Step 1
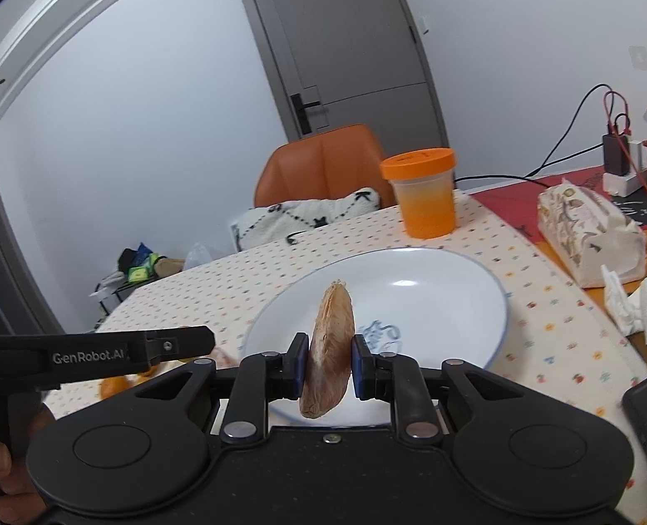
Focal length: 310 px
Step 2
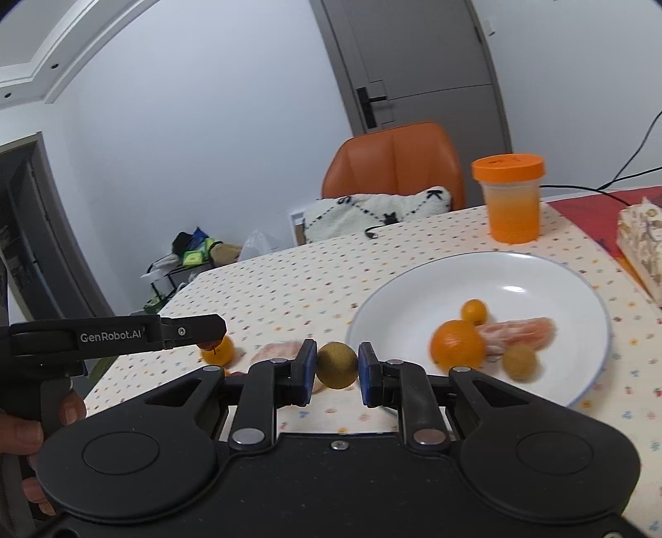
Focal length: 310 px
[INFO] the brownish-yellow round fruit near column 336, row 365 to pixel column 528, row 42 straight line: 145.5 centimeters
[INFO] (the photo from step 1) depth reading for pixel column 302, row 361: 10.9 centimeters
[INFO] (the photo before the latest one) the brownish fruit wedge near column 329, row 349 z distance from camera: 11.9 centimeters
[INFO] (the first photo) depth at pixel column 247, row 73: 145.3 centimeters
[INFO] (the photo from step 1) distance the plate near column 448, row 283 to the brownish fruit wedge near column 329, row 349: 17.4 centimeters
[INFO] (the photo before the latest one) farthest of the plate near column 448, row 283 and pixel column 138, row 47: pixel column 138, row 47
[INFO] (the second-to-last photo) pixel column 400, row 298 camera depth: 28.0 centimeters
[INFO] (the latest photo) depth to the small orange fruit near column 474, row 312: 23.8 centimeters
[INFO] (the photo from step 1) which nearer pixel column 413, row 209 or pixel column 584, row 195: pixel column 584, row 195
